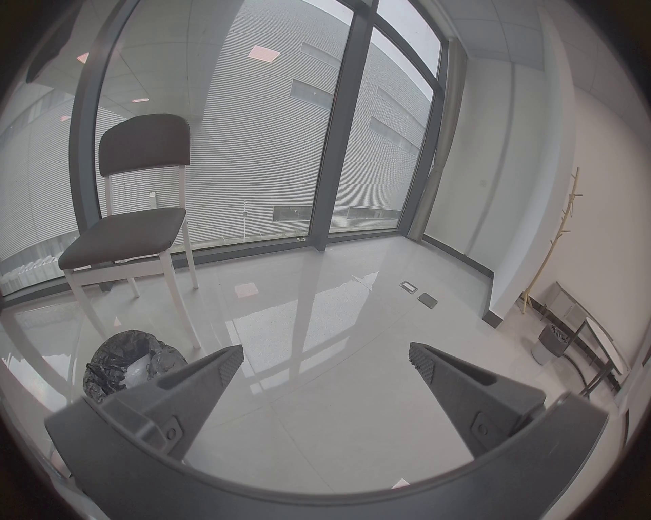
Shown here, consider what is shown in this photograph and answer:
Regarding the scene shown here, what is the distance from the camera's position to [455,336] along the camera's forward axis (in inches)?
28.62

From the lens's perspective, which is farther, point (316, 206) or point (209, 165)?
point (316, 206)

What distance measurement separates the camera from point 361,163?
129.3 centimetres

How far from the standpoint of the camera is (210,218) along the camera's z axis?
0.918 m

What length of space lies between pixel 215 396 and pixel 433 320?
1.028 metres

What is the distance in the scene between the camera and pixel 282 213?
119.1 cm

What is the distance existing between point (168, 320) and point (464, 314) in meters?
1.565

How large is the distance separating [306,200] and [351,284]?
689 millimetres

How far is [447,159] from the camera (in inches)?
59.70

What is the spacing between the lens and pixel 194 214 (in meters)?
0.849

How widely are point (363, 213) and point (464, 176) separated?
121.3 cm

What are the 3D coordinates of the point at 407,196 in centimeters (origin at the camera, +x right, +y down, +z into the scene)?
(98.1, -75.0, 185.9)

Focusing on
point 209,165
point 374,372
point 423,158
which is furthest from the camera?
point 423,158

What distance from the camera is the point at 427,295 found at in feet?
3.298

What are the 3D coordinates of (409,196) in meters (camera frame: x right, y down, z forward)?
(1.002, -0.741, 1.839)

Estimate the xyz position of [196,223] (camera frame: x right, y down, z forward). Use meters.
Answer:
(-0.742, -0.217, 0.876)

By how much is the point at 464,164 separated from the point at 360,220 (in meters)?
1.322

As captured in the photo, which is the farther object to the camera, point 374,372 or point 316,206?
point 316,206

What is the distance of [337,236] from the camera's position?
1462 millimetres

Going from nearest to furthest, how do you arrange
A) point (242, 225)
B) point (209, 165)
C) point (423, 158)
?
point (209, 165) → point (242, 225) → point (423, 158)

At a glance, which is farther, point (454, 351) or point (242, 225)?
point (242, 225)

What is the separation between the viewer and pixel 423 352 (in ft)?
0.261

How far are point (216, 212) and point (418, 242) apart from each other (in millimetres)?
1992
